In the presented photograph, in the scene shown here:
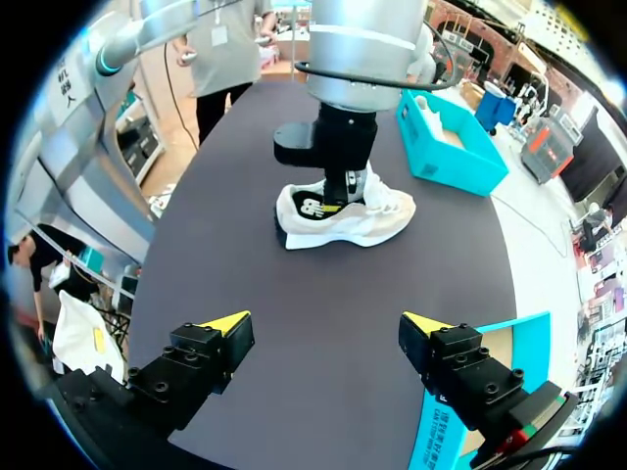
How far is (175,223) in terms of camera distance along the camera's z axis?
0.396m

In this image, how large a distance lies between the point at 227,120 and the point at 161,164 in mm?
1567

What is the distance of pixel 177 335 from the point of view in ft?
0.209

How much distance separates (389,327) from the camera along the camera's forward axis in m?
0.348

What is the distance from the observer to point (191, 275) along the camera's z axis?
1.154 ft

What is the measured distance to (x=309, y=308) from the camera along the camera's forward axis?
0.353m

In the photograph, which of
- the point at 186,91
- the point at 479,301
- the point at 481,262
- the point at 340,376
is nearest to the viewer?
the point at 340,376

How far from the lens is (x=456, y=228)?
0.461m

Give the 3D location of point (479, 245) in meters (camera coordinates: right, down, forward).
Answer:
(0.411, 0.012, 0.447)

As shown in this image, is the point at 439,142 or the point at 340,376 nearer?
the point at 340,376

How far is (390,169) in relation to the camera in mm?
523

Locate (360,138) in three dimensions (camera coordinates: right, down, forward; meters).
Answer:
(0.035, -0.109, 0.200)

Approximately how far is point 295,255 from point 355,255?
4.60 inches

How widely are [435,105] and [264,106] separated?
66.0cm

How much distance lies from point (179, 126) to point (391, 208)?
2.641 metres

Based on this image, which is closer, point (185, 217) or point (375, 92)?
point (375, 92)

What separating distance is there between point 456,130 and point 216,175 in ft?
3.009

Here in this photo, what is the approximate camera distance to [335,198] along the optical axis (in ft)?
0.762

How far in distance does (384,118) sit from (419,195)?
0.368m

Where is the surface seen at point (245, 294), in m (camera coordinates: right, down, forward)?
(-0.151, 0.099, 0.352)

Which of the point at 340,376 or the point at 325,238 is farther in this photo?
the point at 325,238

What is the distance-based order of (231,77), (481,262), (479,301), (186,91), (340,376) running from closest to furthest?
(340,376), (479,301), (481,262), (231,77), (186,91)

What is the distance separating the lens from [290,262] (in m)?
0.386
